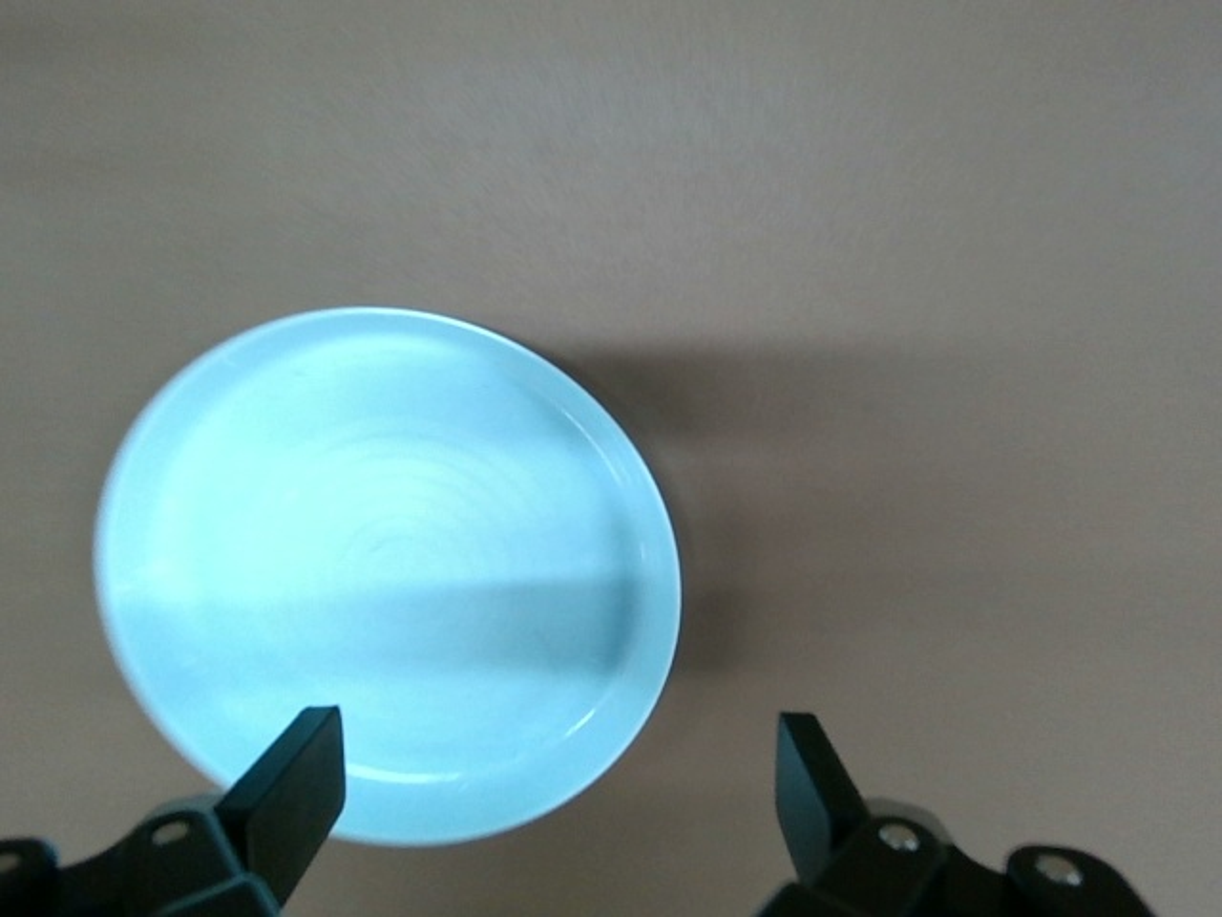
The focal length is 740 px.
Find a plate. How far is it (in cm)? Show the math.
Location: (392, 575)
Endpoints: (114, 458), (662, 688)
Span in the image = √((662 − 114)² + (688 − 458)²) = 594 px
True span ≈ 19.3 cm
Depth = focal length × true span ÷ span in the image = 740 × 19.3 ÷ 594 = 24.0 cm
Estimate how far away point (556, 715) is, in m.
0.26
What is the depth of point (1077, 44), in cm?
21.2
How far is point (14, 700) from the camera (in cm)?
26.2
